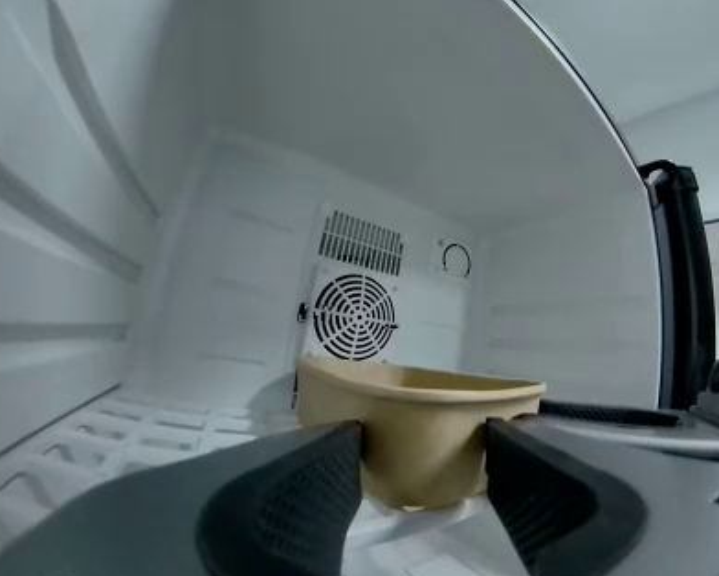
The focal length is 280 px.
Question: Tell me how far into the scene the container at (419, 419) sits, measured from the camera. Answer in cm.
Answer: 8.8 cm

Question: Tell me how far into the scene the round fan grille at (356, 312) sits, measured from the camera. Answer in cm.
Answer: 25.9 cm

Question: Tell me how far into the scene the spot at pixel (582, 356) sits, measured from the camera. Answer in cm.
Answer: 20.1 cm

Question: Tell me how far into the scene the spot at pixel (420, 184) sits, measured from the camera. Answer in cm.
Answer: 26.3 cm

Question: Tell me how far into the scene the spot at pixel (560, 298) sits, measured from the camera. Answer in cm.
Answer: 23.4 cm

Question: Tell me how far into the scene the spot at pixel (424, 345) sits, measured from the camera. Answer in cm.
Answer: 29.2 cm

